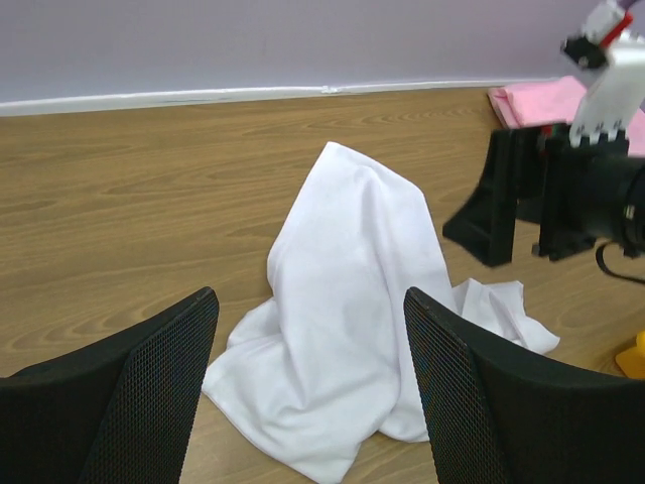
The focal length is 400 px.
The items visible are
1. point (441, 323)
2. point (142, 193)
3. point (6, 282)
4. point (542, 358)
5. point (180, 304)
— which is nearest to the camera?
point (542, 358)

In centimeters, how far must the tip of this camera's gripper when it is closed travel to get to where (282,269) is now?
29.4

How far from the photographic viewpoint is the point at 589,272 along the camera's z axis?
1.788ft

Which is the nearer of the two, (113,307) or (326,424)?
(326,424)

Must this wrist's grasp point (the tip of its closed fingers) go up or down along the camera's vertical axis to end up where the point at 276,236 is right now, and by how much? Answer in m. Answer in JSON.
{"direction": "up", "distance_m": 0.031}

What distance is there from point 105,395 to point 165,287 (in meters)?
0.369

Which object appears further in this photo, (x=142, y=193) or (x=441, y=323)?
(x=142, y=193)

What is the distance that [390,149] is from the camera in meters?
0.600

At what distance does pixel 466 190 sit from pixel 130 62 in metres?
0.503

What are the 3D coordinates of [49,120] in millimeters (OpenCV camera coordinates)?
(-361, -165, 511)

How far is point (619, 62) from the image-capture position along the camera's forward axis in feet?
0.785

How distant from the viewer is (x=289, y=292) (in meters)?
0.409

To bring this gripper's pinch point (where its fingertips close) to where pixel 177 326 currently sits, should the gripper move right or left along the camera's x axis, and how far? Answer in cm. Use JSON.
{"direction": "left", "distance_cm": 3.5}

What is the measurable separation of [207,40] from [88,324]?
15.54 inches

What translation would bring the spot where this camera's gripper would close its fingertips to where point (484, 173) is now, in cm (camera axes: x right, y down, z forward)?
(12.2, -7.2, 13.6)

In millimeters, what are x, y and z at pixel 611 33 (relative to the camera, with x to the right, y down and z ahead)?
(174, -129, 237)

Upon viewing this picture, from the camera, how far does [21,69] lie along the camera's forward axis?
0.493 metres

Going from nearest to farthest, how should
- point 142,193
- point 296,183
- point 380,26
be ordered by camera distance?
point 142,193 < point 296,183 < point 380,26

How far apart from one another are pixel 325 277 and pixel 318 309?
2.17 inches

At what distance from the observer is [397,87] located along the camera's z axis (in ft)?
2.260

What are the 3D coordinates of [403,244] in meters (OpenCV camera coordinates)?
(0.100, -0.003, 0.503)

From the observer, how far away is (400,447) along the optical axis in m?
0.382

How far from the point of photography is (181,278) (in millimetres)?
430

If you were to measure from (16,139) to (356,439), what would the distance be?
1.739ft

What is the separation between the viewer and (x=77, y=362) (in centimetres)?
7.9

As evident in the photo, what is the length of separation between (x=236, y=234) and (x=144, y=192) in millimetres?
126

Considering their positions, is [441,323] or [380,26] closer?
[441,323]
